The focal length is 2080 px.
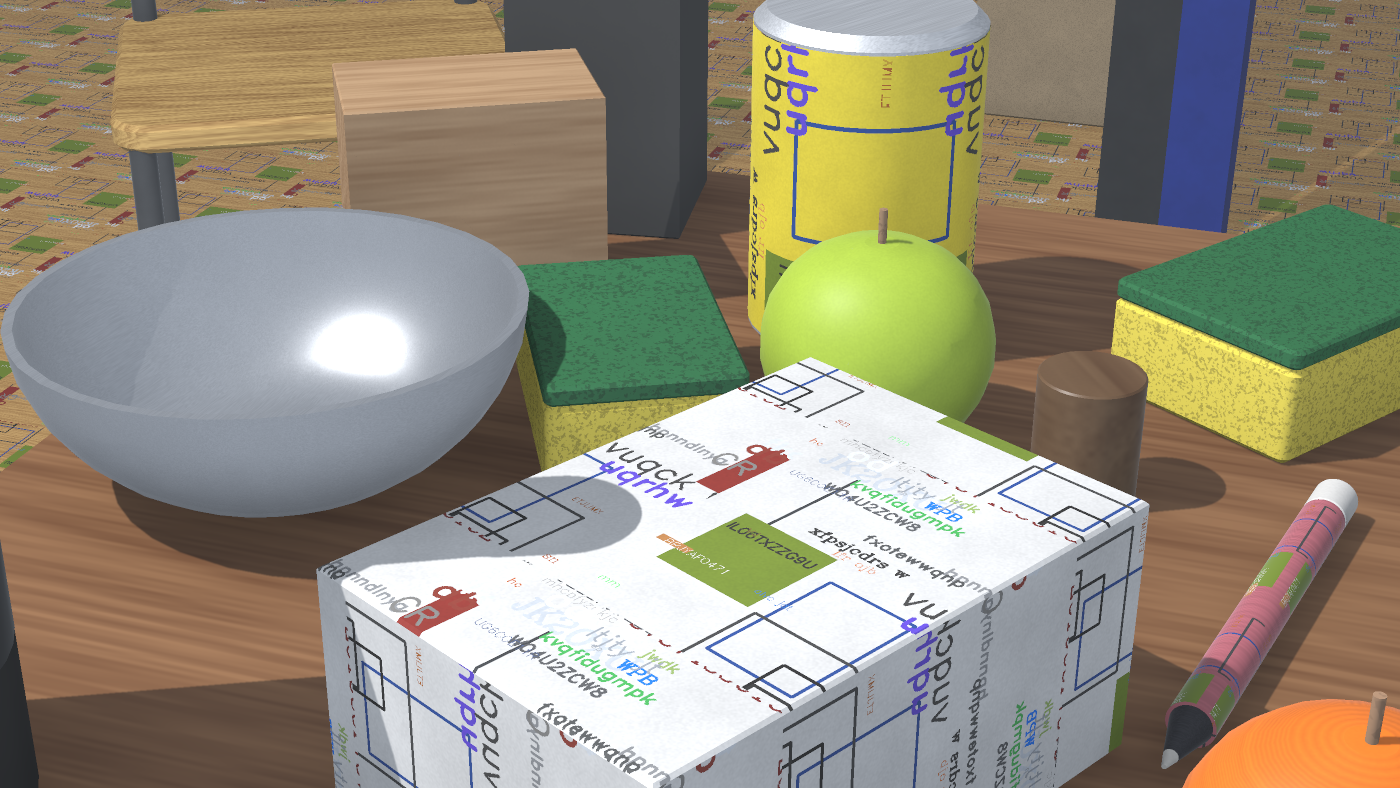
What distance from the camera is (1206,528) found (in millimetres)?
579

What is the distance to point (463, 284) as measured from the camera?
0.63m

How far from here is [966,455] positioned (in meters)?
0.48

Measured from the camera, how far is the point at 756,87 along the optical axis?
65.1 centimetres

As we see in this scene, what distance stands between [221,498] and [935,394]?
7.77 inches

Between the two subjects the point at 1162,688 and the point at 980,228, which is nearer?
the point at 1162,688

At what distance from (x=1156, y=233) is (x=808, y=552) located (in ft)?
1.25

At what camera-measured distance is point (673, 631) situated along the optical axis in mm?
410

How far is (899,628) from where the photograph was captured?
1.348 ft

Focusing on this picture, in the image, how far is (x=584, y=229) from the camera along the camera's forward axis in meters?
0.69

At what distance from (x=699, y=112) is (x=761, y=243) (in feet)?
0.44

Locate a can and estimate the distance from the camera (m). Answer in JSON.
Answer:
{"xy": [863, 126], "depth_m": 0.628}

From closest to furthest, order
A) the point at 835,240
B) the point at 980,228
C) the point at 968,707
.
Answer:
1. the point at 968,707
2. the point at 835,240
3. the point at 980,228

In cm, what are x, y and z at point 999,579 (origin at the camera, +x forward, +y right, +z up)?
(42.8, 6.2, -3.8)

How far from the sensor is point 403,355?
64.2cm

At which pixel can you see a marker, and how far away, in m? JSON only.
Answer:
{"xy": [1257, 621], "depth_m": 0.514}

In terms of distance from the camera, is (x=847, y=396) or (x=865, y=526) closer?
(x=865, y=526)

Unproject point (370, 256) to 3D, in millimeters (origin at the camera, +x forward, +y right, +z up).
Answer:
(651, -103, 43)

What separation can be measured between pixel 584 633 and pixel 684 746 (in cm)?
4.2
